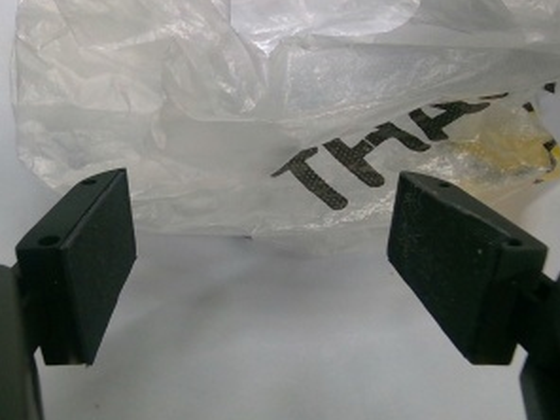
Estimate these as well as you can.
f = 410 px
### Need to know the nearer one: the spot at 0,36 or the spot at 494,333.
The spot at 494,333

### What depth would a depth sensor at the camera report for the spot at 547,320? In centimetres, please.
Around 7.3 cm

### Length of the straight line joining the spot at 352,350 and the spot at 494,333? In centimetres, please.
Around 6.9 cm

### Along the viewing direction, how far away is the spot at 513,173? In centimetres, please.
Around 19.4 cm

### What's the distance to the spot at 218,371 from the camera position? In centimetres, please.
Around 13.0 cm

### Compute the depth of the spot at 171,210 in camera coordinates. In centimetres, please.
Around 15.1 cm

